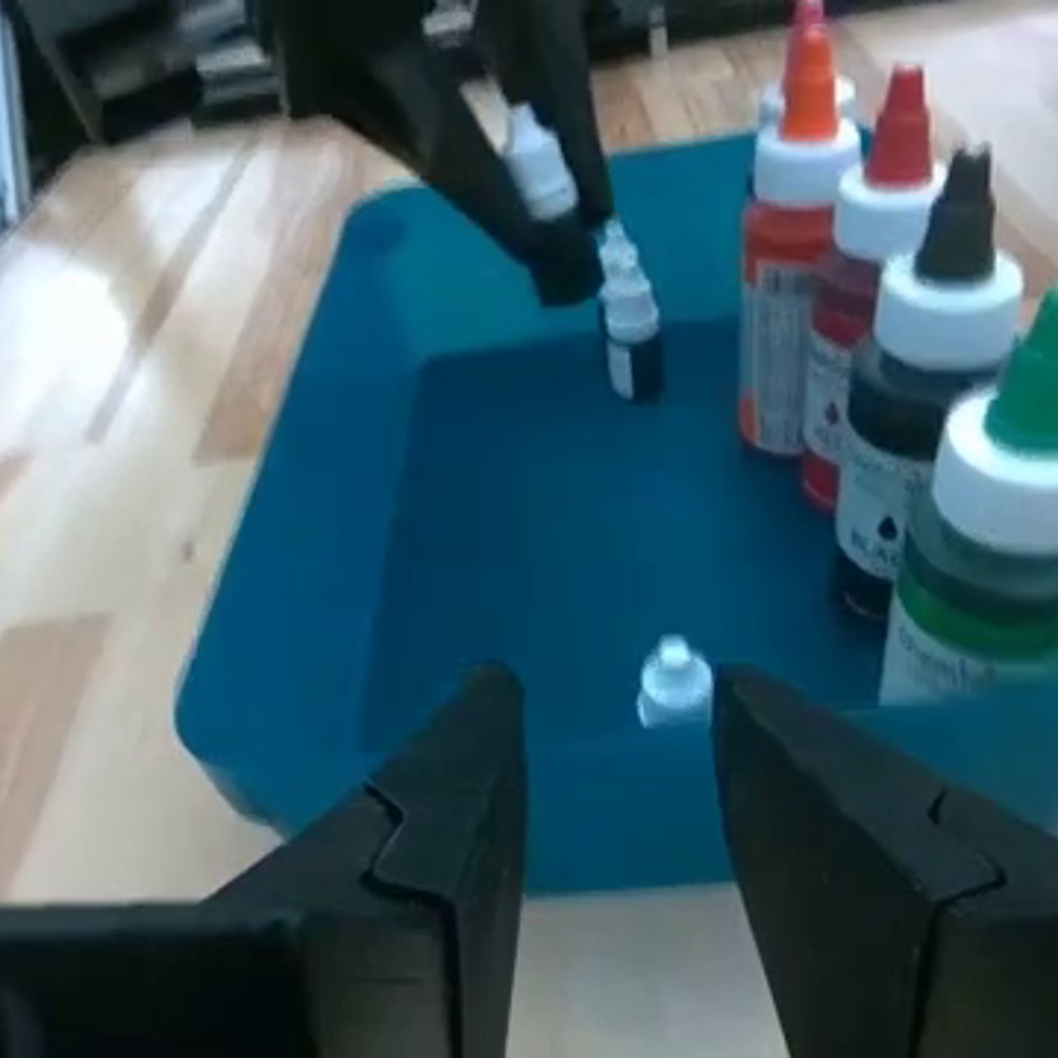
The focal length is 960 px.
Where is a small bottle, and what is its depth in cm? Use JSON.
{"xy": [894, 180], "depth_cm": 22.0}
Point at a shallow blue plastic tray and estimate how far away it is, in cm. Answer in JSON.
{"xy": [498, 515], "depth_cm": 31.3}
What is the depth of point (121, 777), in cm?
25.6
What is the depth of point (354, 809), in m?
0.071
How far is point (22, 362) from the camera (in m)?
0.445
